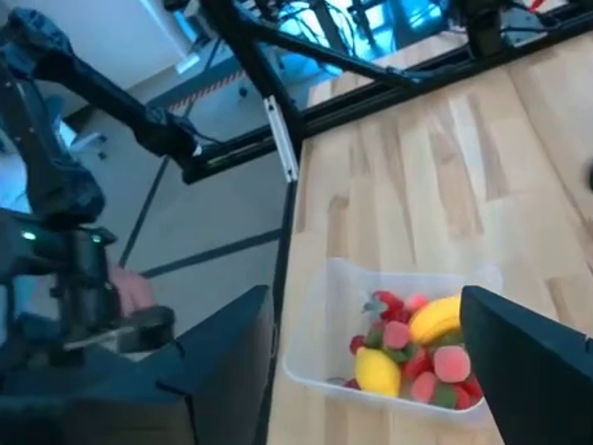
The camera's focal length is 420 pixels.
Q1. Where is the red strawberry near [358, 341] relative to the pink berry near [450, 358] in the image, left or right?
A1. left

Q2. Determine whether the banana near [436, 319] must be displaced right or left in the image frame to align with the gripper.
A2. left

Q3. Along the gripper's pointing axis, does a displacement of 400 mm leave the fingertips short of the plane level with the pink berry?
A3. no

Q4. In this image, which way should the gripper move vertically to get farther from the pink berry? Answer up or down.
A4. up

